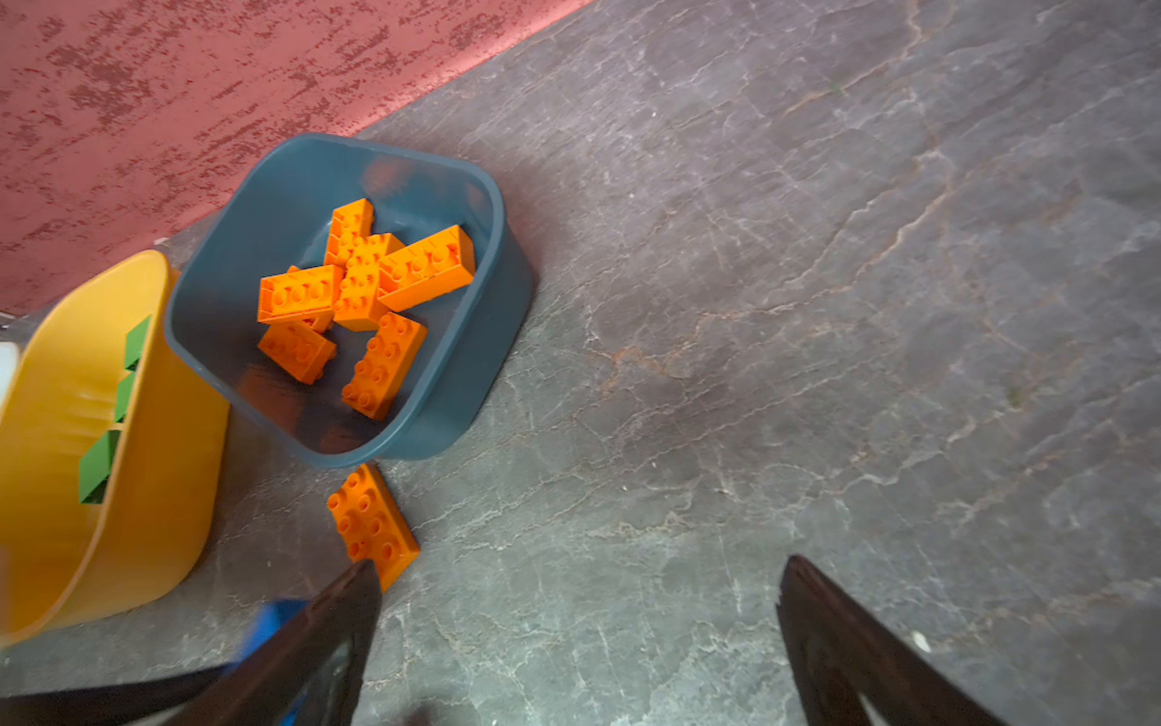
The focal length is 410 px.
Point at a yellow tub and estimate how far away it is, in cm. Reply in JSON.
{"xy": [91, 561], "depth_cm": 21.8}
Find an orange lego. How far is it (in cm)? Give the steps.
Position in the image: (369, 520)
Endpoints: (346, 480), (397, 578)
Span in the image = √((397 − 346)² + (578 − 480)²) = 110 px
True span ≈ 6.2 cm
Distance = focal length × true span ÷ span in the image = 410 × 6.2 ÷ 110 = 23.1 cm
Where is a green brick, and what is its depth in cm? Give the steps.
Position in the image: (130, 339)
Endpoints: (128, 369), (139, 323)
Span in the image = √((139 − 128)² + (369 − 323)²) = 47 px
True span ≈ 3.8 cm
Distance = focal length × true span ÷ span in the image = 410 × 3.8 ÷ 47 = 33.1 cm
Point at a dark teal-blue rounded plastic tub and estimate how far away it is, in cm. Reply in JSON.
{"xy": [429, 192], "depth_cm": 26.8}
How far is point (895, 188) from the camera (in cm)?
20.8
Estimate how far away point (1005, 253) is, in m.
0.183
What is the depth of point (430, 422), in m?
0.199
